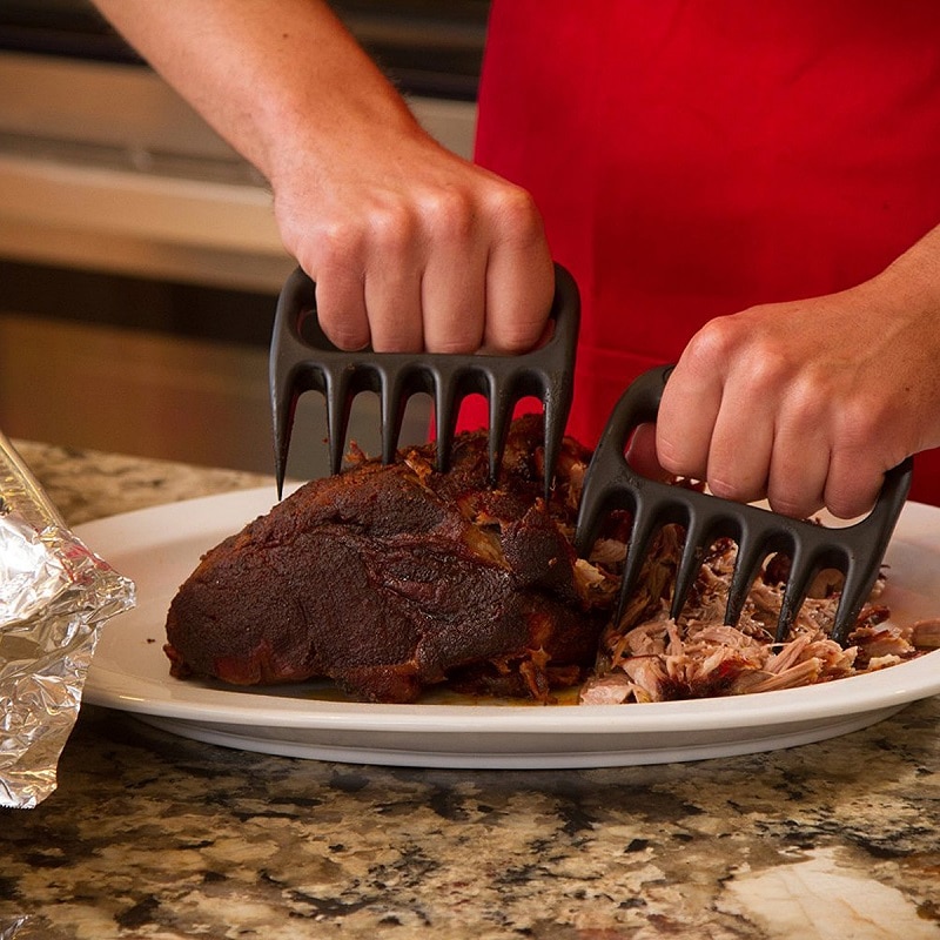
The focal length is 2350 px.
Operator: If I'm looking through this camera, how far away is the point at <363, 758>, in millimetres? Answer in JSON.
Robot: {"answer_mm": 816}
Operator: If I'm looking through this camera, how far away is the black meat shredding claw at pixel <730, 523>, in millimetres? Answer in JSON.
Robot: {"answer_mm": 845}
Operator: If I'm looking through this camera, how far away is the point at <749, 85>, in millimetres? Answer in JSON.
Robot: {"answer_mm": 1085}
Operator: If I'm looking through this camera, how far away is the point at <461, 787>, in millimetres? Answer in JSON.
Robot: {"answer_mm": 802}
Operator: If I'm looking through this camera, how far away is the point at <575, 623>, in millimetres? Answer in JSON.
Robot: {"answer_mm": 890}
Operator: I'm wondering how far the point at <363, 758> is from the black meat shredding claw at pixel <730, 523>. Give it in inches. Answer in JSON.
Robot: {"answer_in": 6.1}
